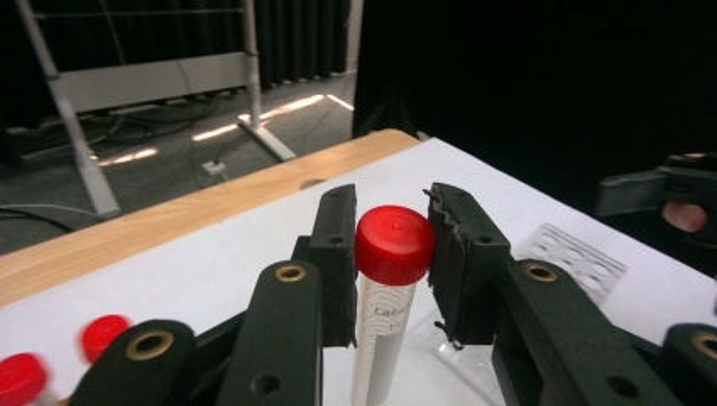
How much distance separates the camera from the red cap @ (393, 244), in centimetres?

8.6 cm.

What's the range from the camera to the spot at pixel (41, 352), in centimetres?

28.4 cm.

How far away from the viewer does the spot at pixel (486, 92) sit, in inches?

50.1 in.

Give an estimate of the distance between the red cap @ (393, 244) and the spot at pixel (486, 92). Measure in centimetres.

132.6 cm.

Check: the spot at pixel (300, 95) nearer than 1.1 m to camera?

No.

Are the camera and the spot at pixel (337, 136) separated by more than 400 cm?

No.

